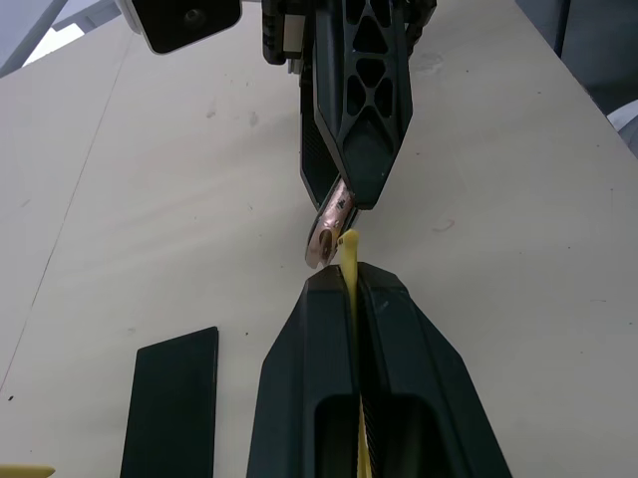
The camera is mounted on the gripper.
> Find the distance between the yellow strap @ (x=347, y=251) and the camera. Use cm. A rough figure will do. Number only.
9
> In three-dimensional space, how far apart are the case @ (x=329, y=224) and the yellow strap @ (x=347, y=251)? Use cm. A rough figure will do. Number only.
3
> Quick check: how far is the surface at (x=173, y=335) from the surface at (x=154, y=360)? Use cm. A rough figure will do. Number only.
2
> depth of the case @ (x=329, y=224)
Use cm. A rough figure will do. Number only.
12
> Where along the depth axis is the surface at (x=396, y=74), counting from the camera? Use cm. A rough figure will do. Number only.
11
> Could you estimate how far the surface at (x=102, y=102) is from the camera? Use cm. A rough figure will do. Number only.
45
